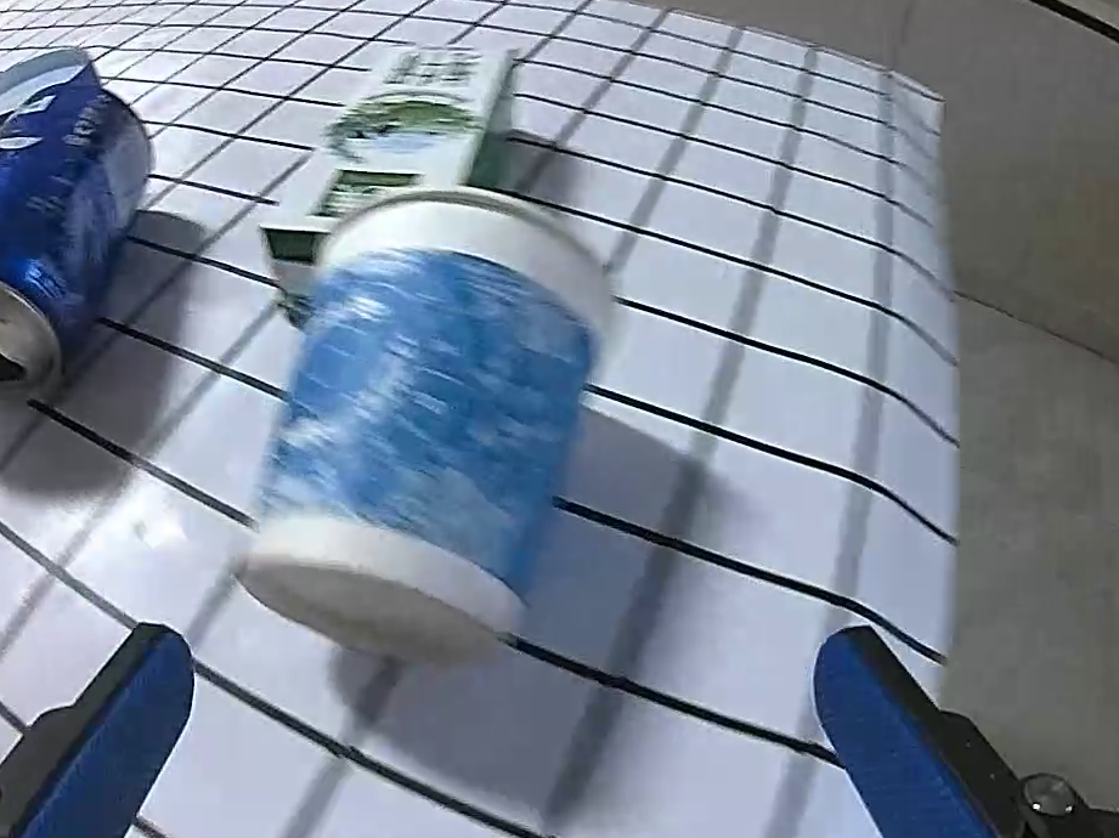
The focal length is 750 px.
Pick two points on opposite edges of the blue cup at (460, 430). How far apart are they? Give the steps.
Physical size ≈ 5.8 cm
Edges: (289, 382), (569, 461)
Size in pixels = √((569 − 289)² + (461 − 382)²) = 291 px
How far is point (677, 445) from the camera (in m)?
0.194
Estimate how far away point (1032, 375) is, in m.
1.354
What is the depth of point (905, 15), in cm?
111.2
